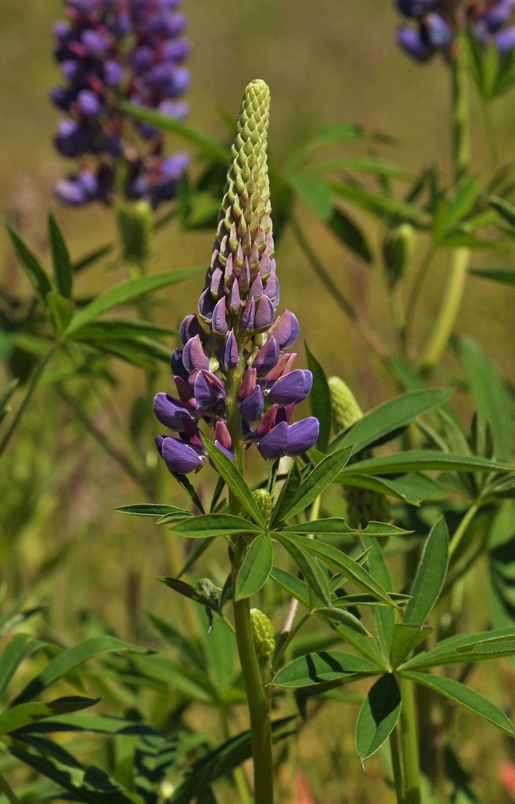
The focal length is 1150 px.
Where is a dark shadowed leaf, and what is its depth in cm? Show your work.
Location: (429, 575)
Endpoints: (415, 622), (444, 519)
Apparent size = √((444 - 415)² + (622 - 519)²) = 107 px
Actual size ≈ 4.4 cm
Depth = focal length · actual size / apparent size = 1150 · 4.4 / 107 = 47.3 cm
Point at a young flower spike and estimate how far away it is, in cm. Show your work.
Location: (238, 325)
Endpoints: (238, 466), (257, 80)
Apparent size = √((257 - 238)² + (466 - 80)²) = 386 px
Actual size ≈ 14.5 cm
Depth = focal length · actual size / apparent size = 1150 · 14.5 / 386 = 43.2 cm
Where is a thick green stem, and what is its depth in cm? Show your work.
Location: (460, 113)
Endpoints: (459, 41), (459, 181)
Apparent size = 181 - 41 = 140 px
Actual size ≈ 8.9 cm
Depth = focal length · actual size / apparent size = 1150 · 8.9 / 140 = 73.1 cm
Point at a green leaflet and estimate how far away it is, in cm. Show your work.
Location: (73, 662)
Endpoints: (12, 703), (120, 640)
Apparent size = √((120 - 12)² + (703 - 640)²) = 125 px
Actual size ≈ 5.3 cm
Depth = focal length · actual size / apparent size = 1150 · 5.3 / 125 = 48.8 cm
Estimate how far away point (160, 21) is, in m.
0.757
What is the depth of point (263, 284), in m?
0.435
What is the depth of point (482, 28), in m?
0.738
